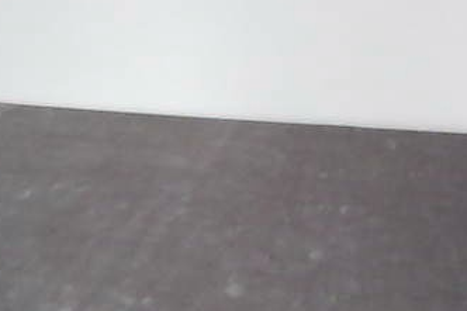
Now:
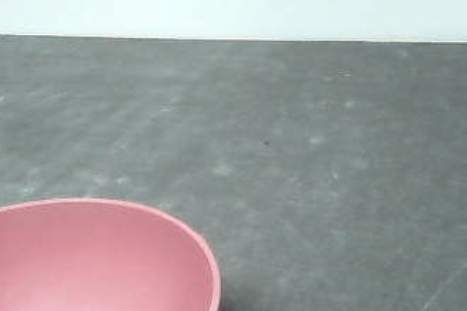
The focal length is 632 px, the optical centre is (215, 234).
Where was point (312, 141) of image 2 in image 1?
[312, 256]
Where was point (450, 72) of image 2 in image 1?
[434, 171]
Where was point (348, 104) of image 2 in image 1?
[342, 210]
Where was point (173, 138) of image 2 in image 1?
[189, 249]
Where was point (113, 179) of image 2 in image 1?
[139, 299]
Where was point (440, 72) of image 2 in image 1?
[425, 171]
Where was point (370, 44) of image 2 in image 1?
[362, 130]
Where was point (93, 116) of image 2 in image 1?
[114, 218]
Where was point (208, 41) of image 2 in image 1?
[213, 120]
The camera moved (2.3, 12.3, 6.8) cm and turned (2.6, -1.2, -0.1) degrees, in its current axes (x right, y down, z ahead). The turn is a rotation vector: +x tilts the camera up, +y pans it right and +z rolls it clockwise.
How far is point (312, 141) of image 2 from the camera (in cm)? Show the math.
In image 1: (312, 256)
Lens distortion: small
Corrected for the turn = (312, 256) rotated by (-2.6, 1.2, 0.1) degrees = (326, 285)
Shift in y = 285 - 141 = 144 px
Pixels from centre = 285 - 234 = 51 px
Depth = (focal length * move down - pixels from centre * move ahead) / shift = (632 * 12.3 - 51 * 6.8) / 144 = (7773.6 - 346.8) / 144 = 7426.8 / 144 = 51.6 cm
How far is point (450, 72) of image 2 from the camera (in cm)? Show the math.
In image 1: (434, 171)
Lens distortion: small
Corrected for the turn = (434, 171) rotated by (-2.6, 1.2, 0.1) degrees = (448, 200)
Shift in y = 200 - 72 = 128 px
Pixels from centre = 200 - 234 = -34 px
Depth = (focal length * move down - pixels from centre * move ahead) / shift = (632 * 12.3 - (-34) * 6.8) / 128 = (7773.6 - (-231.2)) / 128 = 8004.8 / 128 = 62.5 cm
